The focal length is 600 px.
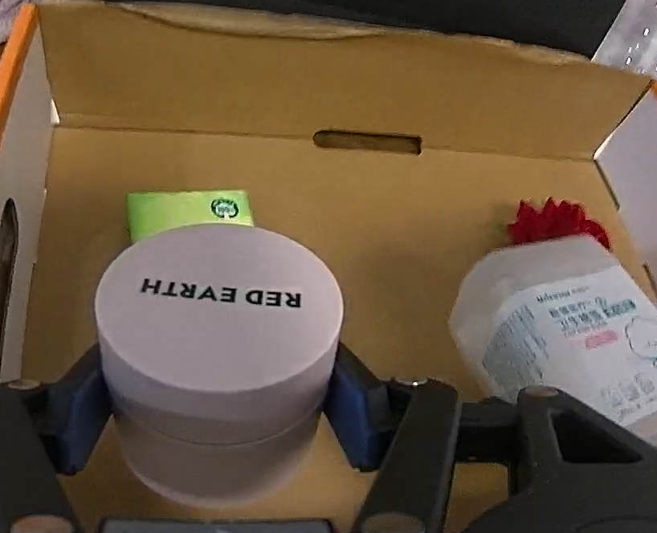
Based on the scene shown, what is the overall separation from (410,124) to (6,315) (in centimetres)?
20.9

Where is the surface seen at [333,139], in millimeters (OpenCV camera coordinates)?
(3, -63, 295)

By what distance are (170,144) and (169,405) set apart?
0.184 metres

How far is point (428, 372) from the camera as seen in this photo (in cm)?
23.9

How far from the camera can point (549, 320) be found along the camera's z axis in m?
0.169

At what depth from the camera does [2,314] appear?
0.567 feet

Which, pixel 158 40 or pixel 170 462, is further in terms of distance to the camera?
pixel 158 40

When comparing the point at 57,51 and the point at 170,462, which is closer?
the point at 170,462

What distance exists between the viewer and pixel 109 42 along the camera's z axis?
0.225 m

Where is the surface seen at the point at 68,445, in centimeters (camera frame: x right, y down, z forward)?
(-4.4, 3.2, 9.5)

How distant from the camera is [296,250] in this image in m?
0.138

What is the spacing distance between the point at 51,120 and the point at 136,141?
0.137 ft

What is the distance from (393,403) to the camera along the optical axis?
11.4 cm

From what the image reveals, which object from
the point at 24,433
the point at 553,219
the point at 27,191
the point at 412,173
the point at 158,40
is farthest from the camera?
the point at 412,173

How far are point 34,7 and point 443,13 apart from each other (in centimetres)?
18.1

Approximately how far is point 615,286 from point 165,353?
146 mm

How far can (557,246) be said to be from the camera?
0.646ft

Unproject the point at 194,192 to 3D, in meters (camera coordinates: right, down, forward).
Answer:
(-0.053, -0.029, 0.232)

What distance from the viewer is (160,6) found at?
8.68 inches

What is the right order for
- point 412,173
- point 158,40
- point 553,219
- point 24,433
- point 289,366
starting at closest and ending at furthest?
point 24,433, point 289,366, point 158,40, point 553,219, point 412,173

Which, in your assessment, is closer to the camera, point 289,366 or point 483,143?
point 289,366

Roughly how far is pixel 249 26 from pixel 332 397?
164mm

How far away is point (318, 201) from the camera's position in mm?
271
